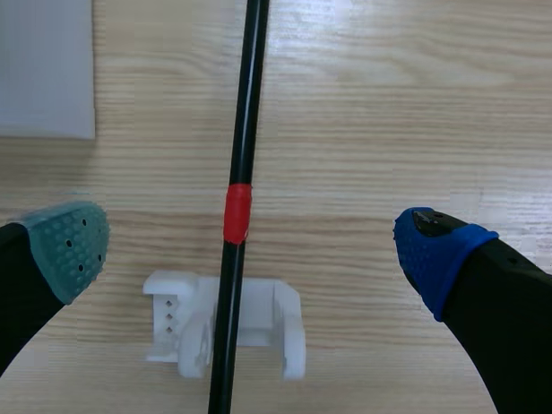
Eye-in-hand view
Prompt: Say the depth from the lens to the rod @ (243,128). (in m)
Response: Looks like 0.182 m.

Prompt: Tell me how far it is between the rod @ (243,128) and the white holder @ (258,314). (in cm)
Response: The distance is about 10.6 cm.

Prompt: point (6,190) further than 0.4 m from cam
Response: no

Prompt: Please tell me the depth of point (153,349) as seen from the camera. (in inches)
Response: Roughly 8.3 in.

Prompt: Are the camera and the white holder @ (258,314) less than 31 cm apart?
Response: yes

